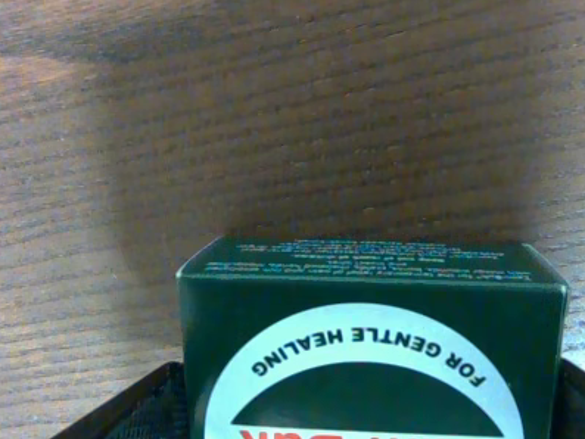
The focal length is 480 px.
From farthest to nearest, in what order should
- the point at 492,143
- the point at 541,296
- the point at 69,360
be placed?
the point at 69,360, the point at 492,143, the point at 541,296

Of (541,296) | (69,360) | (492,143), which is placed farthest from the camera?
(69,360)

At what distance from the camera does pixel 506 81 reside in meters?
0.086

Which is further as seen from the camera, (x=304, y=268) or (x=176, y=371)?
(x=176, y=371)

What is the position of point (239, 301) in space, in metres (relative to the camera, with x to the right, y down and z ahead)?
(-0.008, 0.013, 0.076)

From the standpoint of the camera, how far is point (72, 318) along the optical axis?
11.5cm

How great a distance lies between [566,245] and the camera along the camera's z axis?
0.299 feet

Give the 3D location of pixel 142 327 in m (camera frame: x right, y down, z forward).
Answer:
(-0.033, 0.024, 0.112)

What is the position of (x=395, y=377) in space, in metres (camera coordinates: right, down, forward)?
(0.016, 0.025, 0.073)

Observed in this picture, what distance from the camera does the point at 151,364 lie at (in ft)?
0.375

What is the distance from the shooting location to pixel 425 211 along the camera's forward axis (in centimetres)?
9.5

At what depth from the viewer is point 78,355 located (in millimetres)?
117

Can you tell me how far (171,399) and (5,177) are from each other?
5.9cm

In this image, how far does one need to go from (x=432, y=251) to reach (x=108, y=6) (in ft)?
0.255

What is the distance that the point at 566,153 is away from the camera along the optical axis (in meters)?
0.087

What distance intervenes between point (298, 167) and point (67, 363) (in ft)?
0.235

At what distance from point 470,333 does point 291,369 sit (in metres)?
0.028

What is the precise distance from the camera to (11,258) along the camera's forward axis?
0.114 metres

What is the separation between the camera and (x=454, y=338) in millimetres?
71

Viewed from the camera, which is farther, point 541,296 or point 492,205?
point 492,205

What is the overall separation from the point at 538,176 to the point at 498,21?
3.1cm

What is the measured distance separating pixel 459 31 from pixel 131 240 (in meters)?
0.079

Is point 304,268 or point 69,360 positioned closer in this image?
point 304,268
